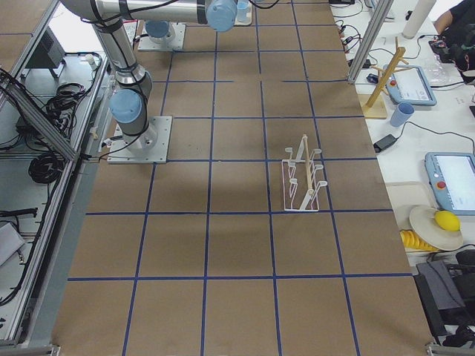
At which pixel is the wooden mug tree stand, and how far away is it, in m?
(373, 104), 1.406 m
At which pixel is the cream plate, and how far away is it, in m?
(423, 221), 1.088 m
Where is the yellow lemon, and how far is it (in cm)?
(447, 219), 104.2 cm
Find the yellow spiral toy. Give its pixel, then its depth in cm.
(410, 239), 104.2 cm
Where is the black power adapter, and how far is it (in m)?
(390, 139), 1.303 m
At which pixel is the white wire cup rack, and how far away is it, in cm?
(301, 185), 111.5 cm
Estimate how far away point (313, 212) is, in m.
1.06
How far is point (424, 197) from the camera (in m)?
1.17
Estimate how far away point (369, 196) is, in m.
1.09
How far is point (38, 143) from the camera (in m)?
1.99
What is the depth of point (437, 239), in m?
1.04
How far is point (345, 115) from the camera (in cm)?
130.3
